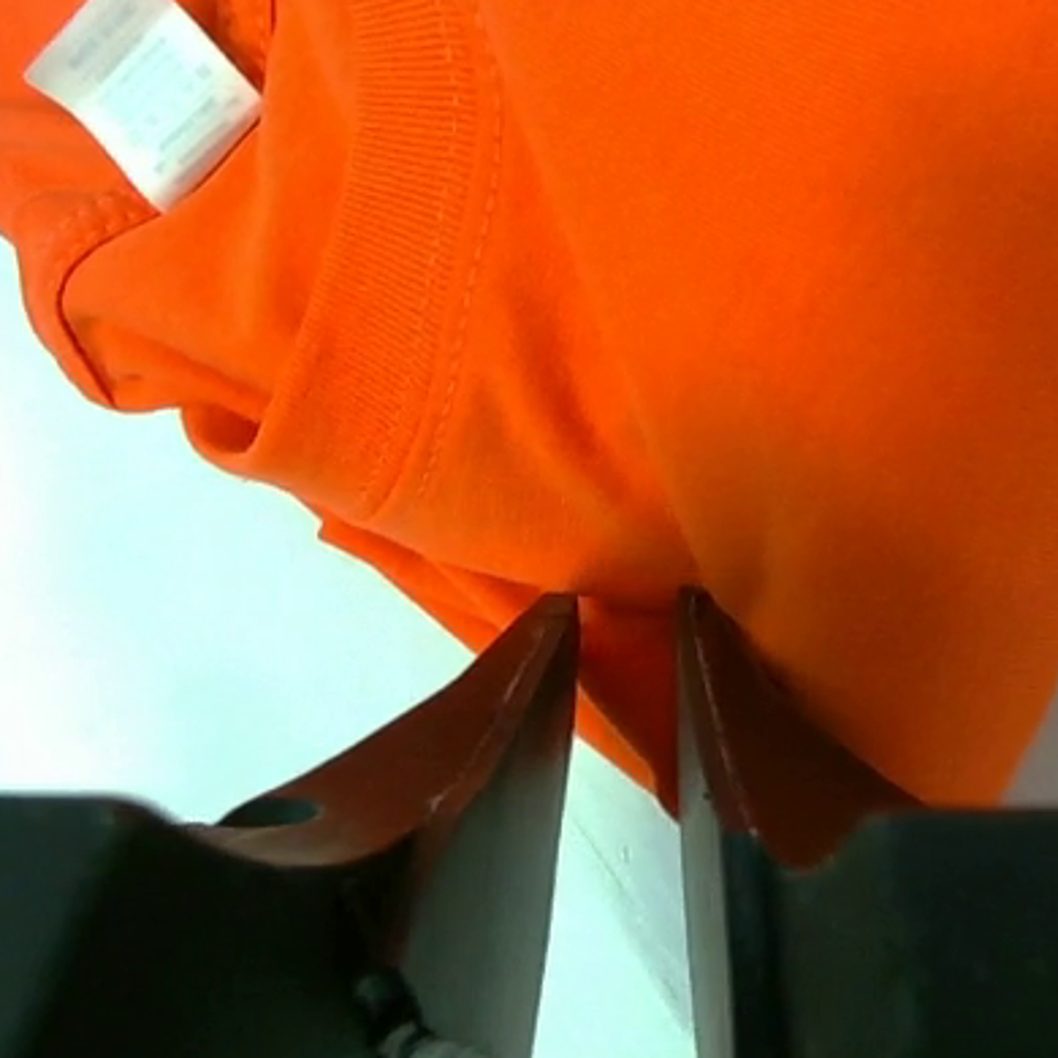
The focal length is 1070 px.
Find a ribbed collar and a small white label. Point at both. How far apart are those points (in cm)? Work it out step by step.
Ribbed collar: pixel (413, 215), depth ≈ 13.7 cm
Small white label: pixel (139, 77), depth ≈ 17.1 cm
Offset in the image plane ≈ 6.2 cm
Depth offset = 17.1 − 13.7 = 3.4 cm
Total distance = √(offset in the image plane² + depth offset²) = √(6.2² + 3.4²) = 7.1 cm
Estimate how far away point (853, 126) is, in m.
0.112
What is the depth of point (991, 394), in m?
0.114
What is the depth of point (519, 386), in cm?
13.9
